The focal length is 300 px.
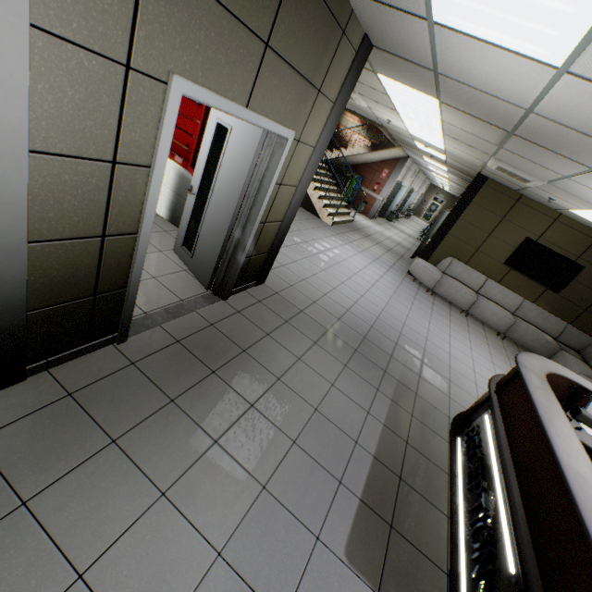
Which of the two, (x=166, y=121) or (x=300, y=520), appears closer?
(x=166, y=121)

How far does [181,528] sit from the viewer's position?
182 centimetres

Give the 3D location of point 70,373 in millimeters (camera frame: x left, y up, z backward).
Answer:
(1742, -597, -2289)

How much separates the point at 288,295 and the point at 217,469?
2968mm

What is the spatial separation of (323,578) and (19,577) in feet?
5.42

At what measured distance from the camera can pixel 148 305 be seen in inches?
128

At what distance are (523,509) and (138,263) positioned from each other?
3.34 meters

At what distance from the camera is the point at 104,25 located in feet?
4.46

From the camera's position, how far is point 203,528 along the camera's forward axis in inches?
73.3

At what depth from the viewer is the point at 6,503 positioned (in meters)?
1.58

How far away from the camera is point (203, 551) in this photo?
177 cm

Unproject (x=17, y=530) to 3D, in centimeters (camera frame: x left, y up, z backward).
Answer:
(143, -121, -152)

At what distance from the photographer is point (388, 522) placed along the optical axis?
95.5 inches

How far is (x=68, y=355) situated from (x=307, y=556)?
7.48 ft

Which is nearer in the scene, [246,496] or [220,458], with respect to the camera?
[246,496]

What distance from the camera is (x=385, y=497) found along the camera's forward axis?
2.60m

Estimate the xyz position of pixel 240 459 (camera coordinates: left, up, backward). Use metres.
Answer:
(0.44, -1.28, -2.32)

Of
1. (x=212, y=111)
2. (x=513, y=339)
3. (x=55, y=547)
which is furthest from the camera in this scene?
(x=513, y=339)

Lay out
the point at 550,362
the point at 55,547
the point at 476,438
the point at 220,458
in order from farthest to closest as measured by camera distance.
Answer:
1. the point at 550,362
2. the point at 476,438
3. the point at 220,458
4. the point at 55,547

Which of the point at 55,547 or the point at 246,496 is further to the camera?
the point at 246,496

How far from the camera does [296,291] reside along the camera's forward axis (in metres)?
5.05

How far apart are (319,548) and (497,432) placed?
1.93 meters

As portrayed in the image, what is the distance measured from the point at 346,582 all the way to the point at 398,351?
3.37 metres
